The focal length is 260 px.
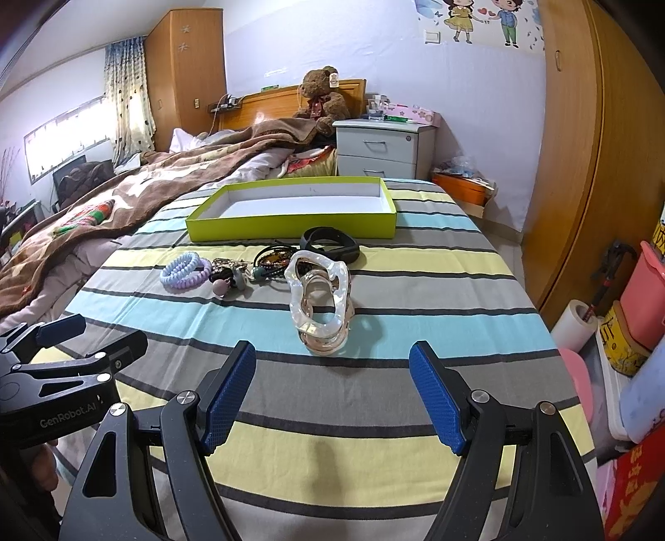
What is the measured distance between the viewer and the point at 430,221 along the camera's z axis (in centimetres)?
34.0

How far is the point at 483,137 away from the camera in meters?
1.062

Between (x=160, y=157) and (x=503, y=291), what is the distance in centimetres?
223.2

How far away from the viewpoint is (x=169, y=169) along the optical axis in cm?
118.6

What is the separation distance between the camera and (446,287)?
0.229 meters

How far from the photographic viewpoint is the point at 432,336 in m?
0.186

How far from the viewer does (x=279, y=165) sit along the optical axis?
1003 millimetres

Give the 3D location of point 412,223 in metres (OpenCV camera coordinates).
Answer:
(0.112, -0.078, 0.337)

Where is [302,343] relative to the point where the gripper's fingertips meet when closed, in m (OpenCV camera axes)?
(-0.023, 0.012, 0.059)

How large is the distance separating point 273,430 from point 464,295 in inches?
7.80

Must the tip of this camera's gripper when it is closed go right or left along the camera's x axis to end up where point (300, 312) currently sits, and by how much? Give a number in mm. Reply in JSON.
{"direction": "left", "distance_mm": 21}

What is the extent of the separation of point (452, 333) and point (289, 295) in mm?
145

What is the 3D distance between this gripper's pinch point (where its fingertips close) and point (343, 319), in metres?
0.040

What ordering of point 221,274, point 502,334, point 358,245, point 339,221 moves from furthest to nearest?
point 339,221 → point 358,245 → point 221,274 → point 502,334

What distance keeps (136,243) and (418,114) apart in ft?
4.326

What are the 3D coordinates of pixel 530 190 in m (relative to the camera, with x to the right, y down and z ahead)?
(1.124, -0.501, 1.051)

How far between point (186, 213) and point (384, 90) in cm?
141.3

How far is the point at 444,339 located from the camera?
0.183 meters

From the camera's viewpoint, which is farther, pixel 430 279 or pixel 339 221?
pixel 339 221

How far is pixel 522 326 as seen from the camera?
0.597ft

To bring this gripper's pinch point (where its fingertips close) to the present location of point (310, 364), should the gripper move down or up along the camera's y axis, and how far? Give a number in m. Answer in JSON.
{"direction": "down", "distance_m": 0.023}

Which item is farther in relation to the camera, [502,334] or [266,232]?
[266,232]

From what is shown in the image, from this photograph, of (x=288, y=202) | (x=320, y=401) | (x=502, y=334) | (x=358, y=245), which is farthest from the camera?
(x=288, y=202)

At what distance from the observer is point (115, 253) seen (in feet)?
1.046

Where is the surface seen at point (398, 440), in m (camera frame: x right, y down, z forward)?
(0.040, 0.094, 0.126)

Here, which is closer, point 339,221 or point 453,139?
point 339,221

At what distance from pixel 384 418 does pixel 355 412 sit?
0.71 inches
